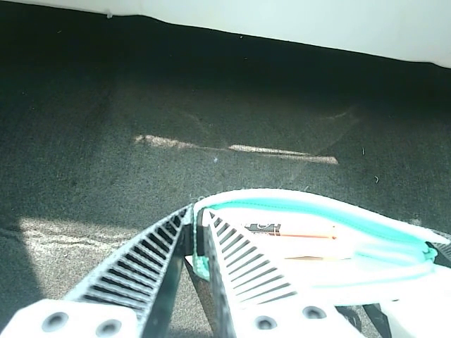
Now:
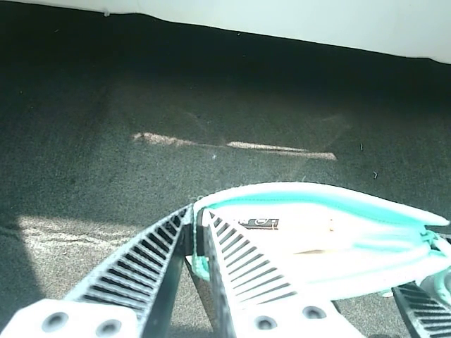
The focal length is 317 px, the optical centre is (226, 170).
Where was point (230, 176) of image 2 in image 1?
[232, 179]
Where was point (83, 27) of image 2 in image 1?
[85, 29]
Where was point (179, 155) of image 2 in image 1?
[180, 158]
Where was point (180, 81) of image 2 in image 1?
[182, 83]
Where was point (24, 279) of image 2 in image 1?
[24, 281]
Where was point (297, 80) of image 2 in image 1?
[299, 84]
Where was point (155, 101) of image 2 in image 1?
[157, 104]
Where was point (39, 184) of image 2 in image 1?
[40, 186]
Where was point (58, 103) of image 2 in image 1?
[59, 104]
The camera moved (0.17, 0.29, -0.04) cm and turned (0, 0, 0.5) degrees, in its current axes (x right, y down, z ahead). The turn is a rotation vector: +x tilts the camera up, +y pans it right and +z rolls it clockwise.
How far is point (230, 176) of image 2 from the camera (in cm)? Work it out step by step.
Match in image 1: (232, 179)
Lens distortion: small
Without the rotation = (232, 179) rotated by (0, 0, -0.5) degrees = (232, 179)
Parallax in y = 179 - 176 = 3 px, too small to triangulate
Depth: about 31.3 cm
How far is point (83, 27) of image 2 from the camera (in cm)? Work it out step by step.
Match in image 1: (85, 29)
Lens distortion: small
Without the rotation = (85, 29) rotated by (0, 0, -0.5) degrees = (84, 30)
Parallax in y = 30 - 27 = 3 px, too small to triangulate
Depth: about 35.7 cm
